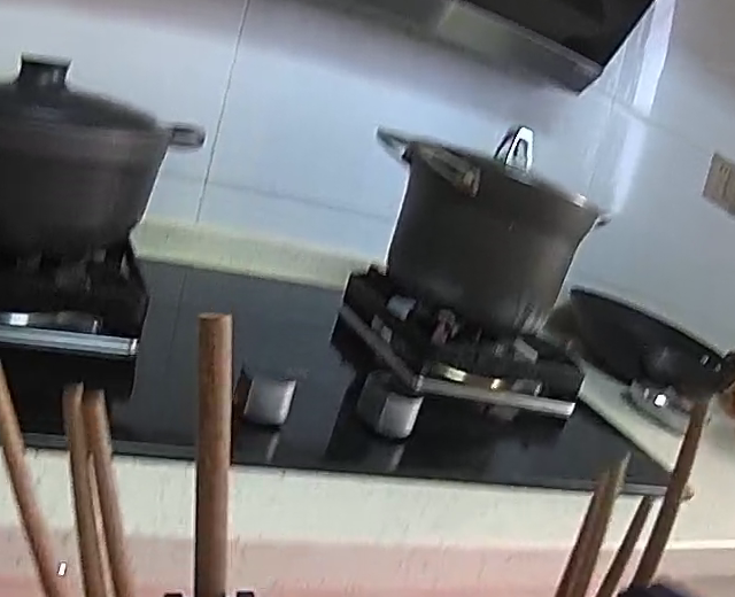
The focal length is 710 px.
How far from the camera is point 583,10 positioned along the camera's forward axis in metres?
0.87

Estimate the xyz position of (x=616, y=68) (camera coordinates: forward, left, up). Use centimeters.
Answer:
(109.4, -42.4, 39.2)

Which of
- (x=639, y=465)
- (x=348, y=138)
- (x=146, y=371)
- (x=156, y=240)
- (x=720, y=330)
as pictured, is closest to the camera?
(x=146, y=371)

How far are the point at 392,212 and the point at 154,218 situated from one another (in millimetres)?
336

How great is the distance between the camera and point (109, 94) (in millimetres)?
817

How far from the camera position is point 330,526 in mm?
404

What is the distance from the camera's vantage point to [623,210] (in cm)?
119.4

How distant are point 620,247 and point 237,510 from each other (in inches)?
39.68

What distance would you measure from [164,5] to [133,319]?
473 millimetres

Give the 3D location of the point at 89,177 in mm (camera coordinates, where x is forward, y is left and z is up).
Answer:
(501, 203, 97)

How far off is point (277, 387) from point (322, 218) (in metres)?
0.54

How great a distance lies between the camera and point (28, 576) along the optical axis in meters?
0.32

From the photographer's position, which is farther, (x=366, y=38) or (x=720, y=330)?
(x=720, y=330)

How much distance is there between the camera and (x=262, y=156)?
0.92 m

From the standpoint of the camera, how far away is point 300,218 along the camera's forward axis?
97.3 cm

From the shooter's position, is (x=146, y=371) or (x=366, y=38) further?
(x=366, y=38)

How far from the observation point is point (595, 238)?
1186mm

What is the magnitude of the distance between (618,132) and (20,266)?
0.97 metres

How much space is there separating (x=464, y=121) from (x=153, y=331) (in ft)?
2.00

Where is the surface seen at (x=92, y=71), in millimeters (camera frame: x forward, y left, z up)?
(800, 320, 292)

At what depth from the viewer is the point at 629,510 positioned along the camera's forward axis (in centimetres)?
57.0

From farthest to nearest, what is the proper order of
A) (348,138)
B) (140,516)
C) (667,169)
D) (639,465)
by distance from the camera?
(667,169) > (348,138) > (639,465) > (140,516)
